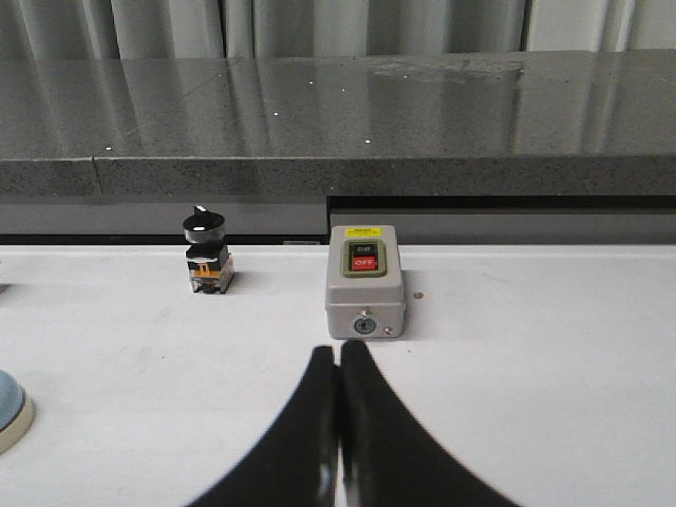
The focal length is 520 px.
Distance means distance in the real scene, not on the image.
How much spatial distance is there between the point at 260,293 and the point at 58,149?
10.10 inches

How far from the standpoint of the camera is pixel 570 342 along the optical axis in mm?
390

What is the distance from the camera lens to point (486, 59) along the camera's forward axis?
3.035 feet

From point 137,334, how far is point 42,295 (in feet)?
0.38

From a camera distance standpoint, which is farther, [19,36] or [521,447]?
[19,36]

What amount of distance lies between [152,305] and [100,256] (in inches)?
4.59

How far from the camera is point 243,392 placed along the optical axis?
1.167 ft

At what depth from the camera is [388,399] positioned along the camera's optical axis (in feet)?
0.29

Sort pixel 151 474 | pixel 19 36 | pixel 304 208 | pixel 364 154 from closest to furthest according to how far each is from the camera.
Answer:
1. pixel 151 474
2. pixel 364 154
3. pixel 304 208
4. pixel 19 36

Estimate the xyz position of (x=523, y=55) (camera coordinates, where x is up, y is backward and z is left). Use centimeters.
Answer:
(33.6, -94.9, -34.1)

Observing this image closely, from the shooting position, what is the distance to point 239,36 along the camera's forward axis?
101.4cm

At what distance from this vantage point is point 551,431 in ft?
1.04

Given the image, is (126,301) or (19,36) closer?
(126,301)

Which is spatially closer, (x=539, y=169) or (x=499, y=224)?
(x=539, y=169)

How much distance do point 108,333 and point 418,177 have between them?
0.977 ft

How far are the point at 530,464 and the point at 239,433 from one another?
0.17 metres

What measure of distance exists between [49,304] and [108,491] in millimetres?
217

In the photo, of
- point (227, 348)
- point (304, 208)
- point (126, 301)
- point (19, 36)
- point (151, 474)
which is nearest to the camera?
point (151, 474)

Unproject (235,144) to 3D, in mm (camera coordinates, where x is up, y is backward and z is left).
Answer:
(98, -527, 101)

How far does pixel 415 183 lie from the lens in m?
0.49

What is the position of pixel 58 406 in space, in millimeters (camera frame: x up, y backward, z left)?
(-109, -348, 183)

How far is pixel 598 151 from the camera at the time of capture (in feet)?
1.56

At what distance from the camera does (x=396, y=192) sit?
492mm
